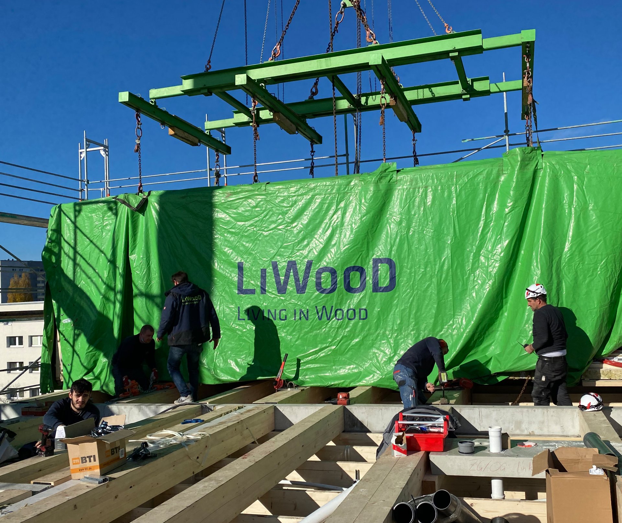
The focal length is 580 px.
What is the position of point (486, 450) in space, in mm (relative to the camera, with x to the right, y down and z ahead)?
(1180, 1270, 3879)

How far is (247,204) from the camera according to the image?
7.57 m

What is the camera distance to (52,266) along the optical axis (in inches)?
338

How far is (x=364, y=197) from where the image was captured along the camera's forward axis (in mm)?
7027

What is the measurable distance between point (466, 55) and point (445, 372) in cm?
335

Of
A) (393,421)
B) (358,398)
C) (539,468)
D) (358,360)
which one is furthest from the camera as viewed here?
(358,360)

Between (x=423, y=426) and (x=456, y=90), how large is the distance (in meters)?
5.77

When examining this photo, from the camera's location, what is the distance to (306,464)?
4445mm

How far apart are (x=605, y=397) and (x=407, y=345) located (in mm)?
2397

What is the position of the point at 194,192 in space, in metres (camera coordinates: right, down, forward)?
(-1.57, -0.93, 7.83)

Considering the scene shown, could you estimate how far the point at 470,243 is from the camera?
21.8ft

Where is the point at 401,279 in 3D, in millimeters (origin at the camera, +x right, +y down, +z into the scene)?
(1074, 208, 6875)

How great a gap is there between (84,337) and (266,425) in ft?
13.8

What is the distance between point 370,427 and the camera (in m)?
5.09

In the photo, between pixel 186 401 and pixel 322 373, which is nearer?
pixel 186 401

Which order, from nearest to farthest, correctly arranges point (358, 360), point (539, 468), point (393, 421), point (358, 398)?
point (539, 468), point (393, 421), point (358, 398), point (358, 360)

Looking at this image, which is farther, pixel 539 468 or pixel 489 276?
pixel 489 276

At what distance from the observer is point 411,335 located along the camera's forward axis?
22.2 feet

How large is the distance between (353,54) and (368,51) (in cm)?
17

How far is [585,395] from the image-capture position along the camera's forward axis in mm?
4770

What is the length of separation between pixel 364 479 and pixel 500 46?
5217 millimetres

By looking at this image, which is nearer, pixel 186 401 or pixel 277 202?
pixel 186 401

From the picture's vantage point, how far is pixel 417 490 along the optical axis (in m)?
3.42
